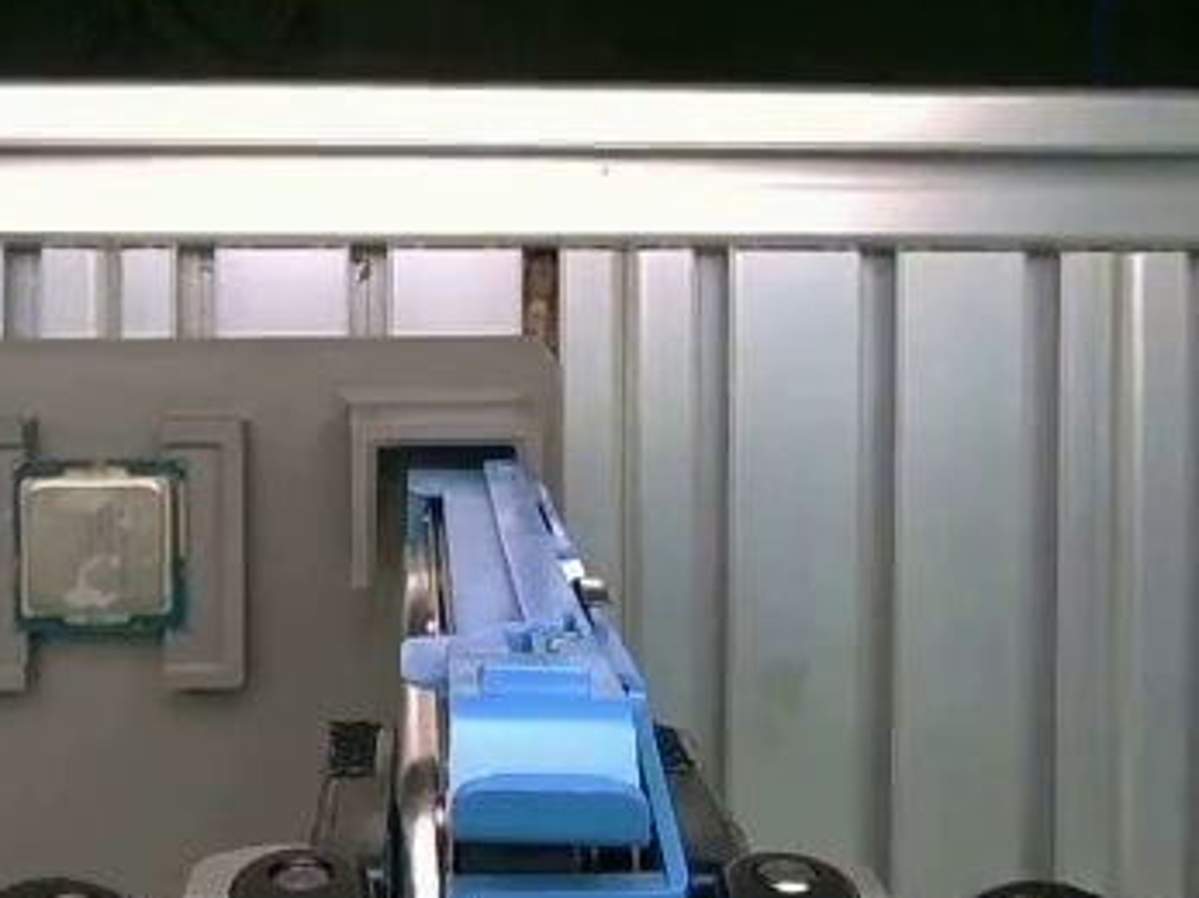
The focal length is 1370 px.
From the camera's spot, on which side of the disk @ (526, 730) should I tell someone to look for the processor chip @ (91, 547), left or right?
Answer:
Left
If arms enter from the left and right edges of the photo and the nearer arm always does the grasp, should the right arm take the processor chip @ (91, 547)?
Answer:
No
